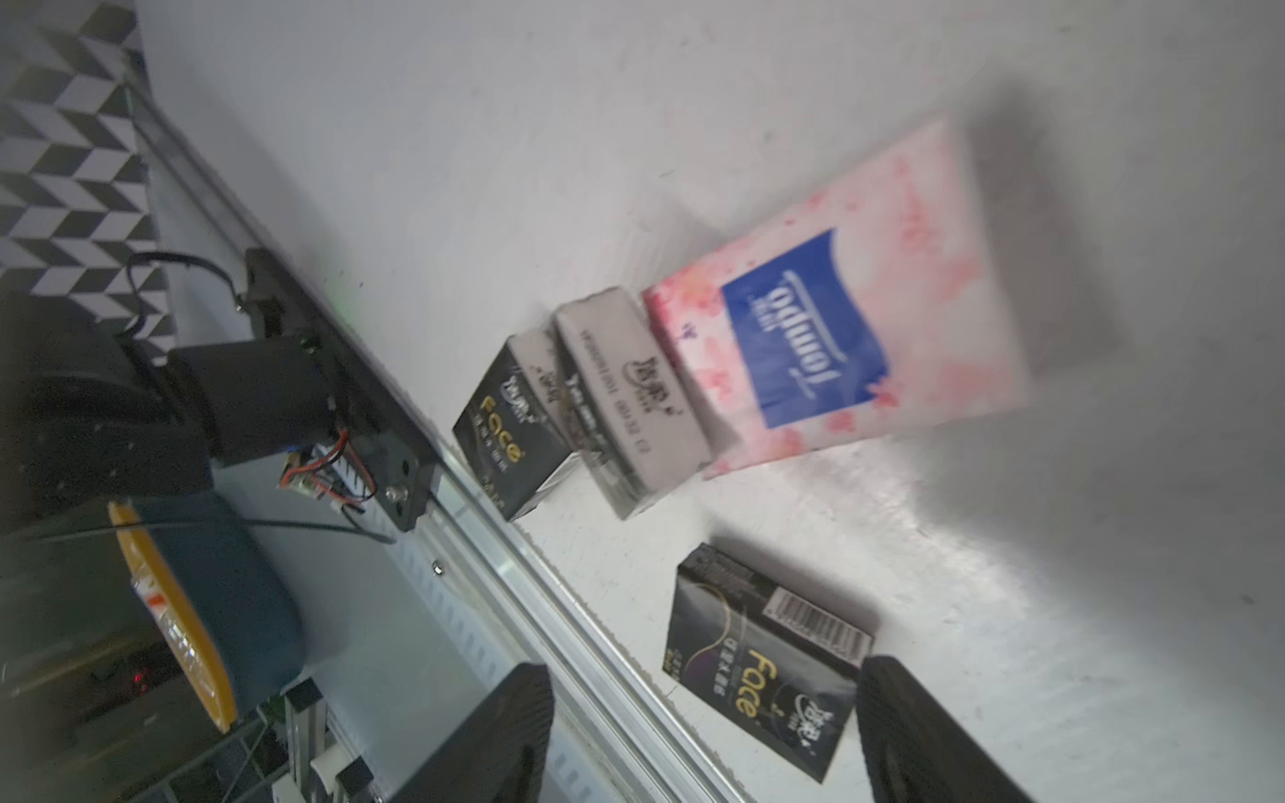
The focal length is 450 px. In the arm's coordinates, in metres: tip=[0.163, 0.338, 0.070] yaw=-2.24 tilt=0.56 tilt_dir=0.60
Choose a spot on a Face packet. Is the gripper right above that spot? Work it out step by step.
Face packet: at (757, 660)
Going straight down, the gripper lands at: (775, 541)
Error right in the image ≈ 0.003 m
Error up in the image ≈ -0.028 m
Image right, in the arm's axes = (cos(yaw), sin(yaw)) = (cos(-2.24), sin(-2.24)) = (-0.620, -0.784)
Image up, in the arm's axes = (-sin(yaw), cos(yaw)) = (0.784, -0.620)
Move = error right × image right + error up × image up = 0.003 × (-0.620, -0.784) + (-0.028) × (0.784, -0.620) = (-0.024, 0.015) m
Target = tip + move = (0.163, 0.338) + (-0.024, 0.015) = (0.139, 0.353) m
Length of the move = √((-0.024)² + 0.015²) = 0.028 m
Lined up (within 0.02 m)? 0.028 ≥ 0.02, so no
